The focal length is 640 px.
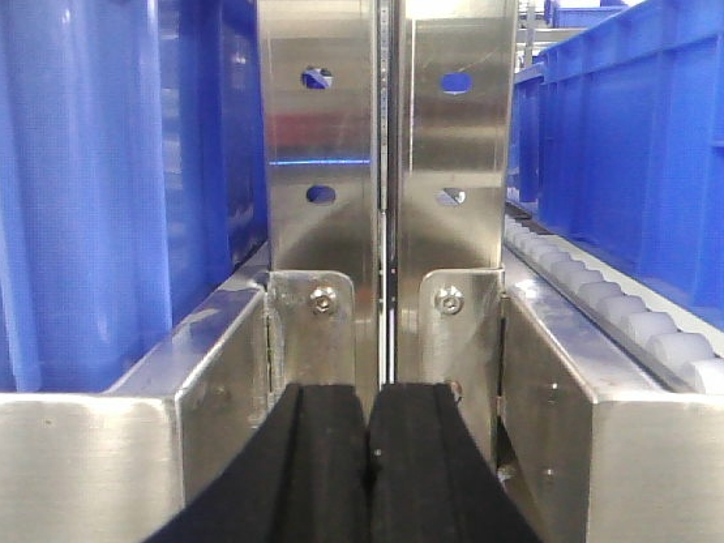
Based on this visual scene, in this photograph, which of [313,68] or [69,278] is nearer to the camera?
[69,278]

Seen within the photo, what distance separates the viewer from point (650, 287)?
359 mm

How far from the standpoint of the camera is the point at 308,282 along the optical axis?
286mm

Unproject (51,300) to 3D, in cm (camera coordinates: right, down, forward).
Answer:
(-10.0, 0.9, 20.9)

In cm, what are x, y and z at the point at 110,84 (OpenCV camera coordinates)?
(-8.3, -6.2, 21.0)

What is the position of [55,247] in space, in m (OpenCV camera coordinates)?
(-0.099, -0.008, 0.208)

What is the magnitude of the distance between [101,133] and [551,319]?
0.176m

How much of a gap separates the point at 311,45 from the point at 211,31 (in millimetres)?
90

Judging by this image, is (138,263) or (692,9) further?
(692,9)

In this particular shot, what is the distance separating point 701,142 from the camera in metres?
0.317

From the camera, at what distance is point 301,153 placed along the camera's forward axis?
26.7 centimetres

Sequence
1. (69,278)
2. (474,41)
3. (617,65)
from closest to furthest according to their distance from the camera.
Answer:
1. (69,278)
2. (474,41)
3. (617,65)

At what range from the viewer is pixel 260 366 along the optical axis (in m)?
0.285

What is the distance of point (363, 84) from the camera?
0.836 ft

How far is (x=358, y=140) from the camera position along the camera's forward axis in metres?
0.267

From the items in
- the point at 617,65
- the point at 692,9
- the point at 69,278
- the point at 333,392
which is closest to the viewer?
the point at 333,392

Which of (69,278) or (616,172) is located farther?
(616,172)

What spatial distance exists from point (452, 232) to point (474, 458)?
198 mm

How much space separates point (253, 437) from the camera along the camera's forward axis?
9.4cm

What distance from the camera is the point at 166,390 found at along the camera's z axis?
184mm

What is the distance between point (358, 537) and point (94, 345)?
0.165m

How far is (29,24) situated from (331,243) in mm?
140

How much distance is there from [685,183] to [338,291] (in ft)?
0.627
